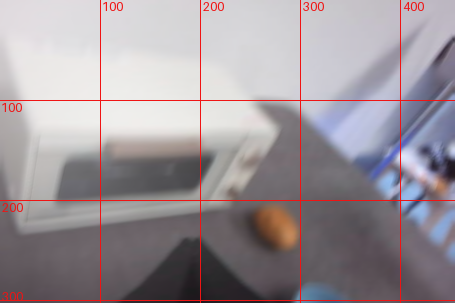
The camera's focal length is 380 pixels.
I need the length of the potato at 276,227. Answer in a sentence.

That's around 9.3 centimetres.

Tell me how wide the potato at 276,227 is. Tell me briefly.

The potato at 276,227: about 6.6 centimetres.

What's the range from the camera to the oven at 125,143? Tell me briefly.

Maybe 45.2 centimetres.

